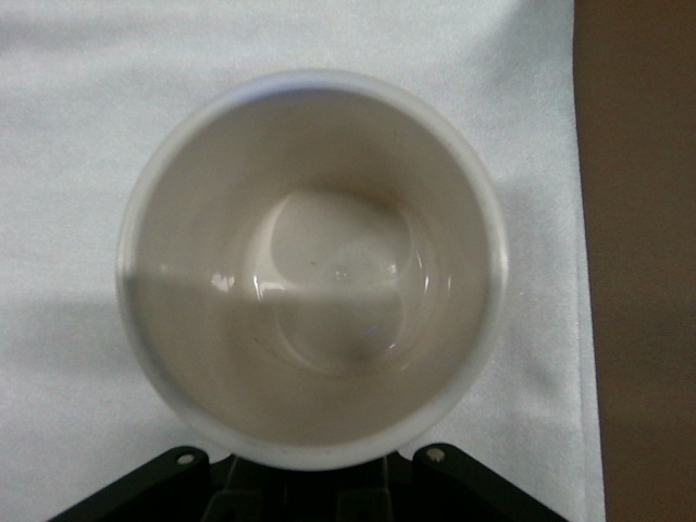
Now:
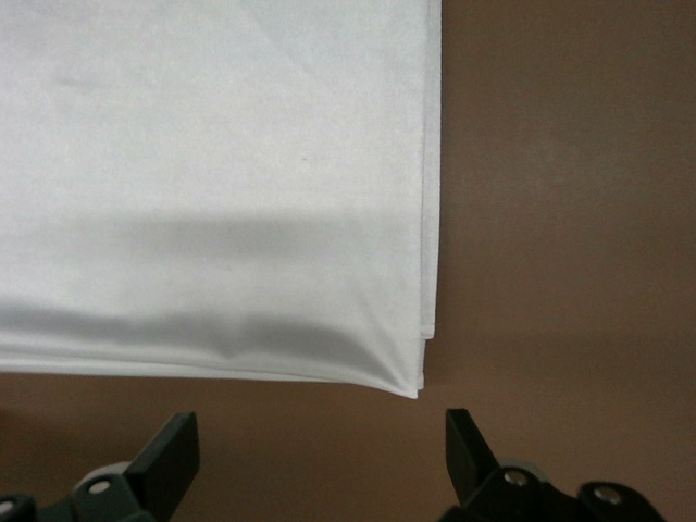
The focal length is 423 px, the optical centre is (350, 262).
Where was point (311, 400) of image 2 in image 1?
out of view
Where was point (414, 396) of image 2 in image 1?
out of view
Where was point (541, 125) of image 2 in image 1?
out of view
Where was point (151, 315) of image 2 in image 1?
out of view
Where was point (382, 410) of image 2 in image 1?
out of view
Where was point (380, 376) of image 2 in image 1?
out of view
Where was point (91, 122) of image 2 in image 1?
[46, 314]
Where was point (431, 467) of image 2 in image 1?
out of view
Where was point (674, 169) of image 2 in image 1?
out of view
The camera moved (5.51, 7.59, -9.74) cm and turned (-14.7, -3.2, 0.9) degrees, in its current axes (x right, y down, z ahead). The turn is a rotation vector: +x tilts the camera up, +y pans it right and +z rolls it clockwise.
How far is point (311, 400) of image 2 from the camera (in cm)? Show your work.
Same point in image 1: out of view, so can't triangulate
Depth ≈ 31.3 cm
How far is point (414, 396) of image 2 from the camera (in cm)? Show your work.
Same point in image 1: out of view, so can't triangulate
Depth ≈ 27.9 cm
